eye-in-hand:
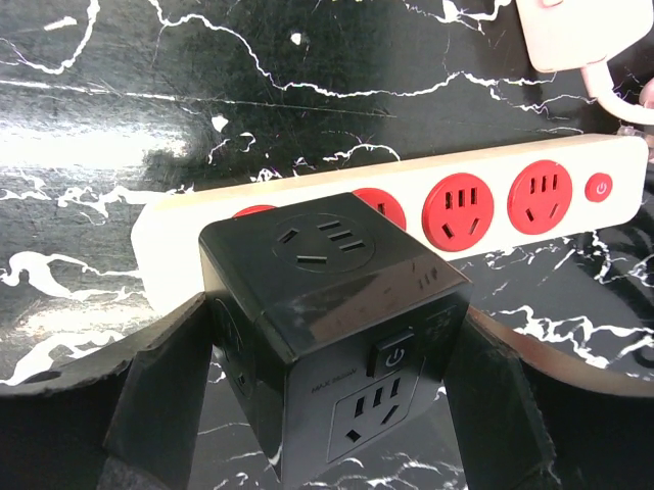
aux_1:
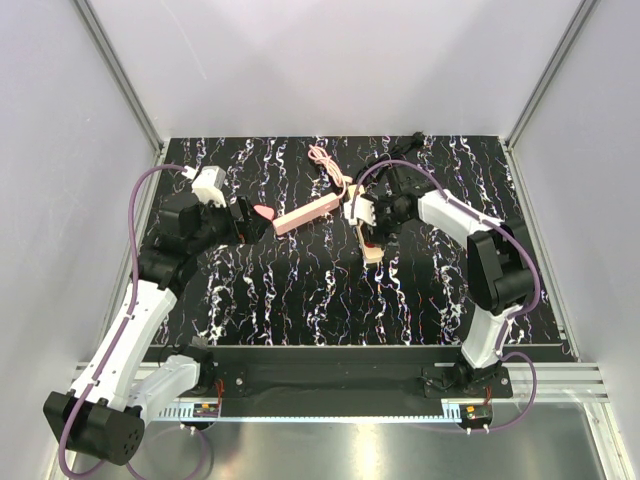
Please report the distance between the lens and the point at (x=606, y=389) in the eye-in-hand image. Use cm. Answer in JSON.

{"estimate_cm": 6.1}

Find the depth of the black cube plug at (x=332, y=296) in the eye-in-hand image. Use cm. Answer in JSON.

{"estimate_cm": 9.8}

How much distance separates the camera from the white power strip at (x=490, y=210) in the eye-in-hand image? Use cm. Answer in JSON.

{"estimate_cm": 18.6}

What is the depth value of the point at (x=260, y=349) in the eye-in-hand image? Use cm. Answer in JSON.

{"estimate_cm": 9.5}

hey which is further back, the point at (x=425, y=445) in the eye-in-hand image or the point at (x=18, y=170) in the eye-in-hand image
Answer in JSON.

{"estimate": "point at (x=425, y=445) in the eye-in-hand image"}

